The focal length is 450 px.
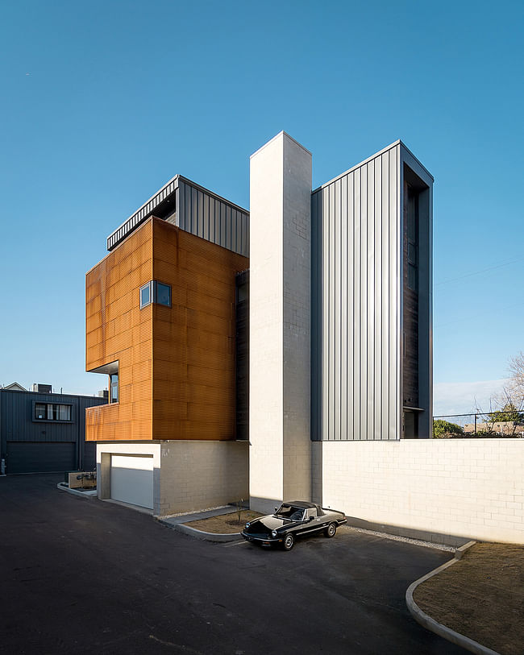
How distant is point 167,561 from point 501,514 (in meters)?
9.93

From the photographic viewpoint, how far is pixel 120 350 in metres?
22.2

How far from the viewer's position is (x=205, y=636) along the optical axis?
25.6 ft

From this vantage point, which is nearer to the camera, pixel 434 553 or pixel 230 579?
pixel 230 579

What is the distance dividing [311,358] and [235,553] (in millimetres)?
9130

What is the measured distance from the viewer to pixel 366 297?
728 inches

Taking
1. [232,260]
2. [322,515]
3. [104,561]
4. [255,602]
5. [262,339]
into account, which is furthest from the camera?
[232,260]

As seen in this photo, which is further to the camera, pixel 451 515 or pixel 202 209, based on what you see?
pixel 202 209

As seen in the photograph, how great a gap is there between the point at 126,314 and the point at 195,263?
4205 millimetres

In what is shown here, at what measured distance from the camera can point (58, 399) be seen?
45625 millimetres

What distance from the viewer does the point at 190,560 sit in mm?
12727

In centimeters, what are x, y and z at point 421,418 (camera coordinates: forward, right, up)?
(1891, 671, -384)

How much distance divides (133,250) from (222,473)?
37.9ft

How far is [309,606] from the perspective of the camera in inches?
362

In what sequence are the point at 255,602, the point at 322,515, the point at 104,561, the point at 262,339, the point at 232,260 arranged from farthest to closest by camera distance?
the point at 232,260 → the point at 262,339 → the point at 322,515 → the point at 104,561 → the point at 255,602

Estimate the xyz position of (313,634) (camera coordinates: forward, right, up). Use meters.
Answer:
(7.89, 0.91, -5.40)

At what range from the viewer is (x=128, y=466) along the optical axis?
23188 millimetres

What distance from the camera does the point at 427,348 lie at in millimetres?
18891

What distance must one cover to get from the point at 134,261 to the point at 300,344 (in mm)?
8927

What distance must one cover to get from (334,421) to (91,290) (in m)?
16.3

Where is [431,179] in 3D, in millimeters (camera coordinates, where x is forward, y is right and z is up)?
(20516, 7755, 6779)

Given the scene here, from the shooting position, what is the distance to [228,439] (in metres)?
21.9

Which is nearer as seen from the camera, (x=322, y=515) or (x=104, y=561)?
(x=104, y=561)
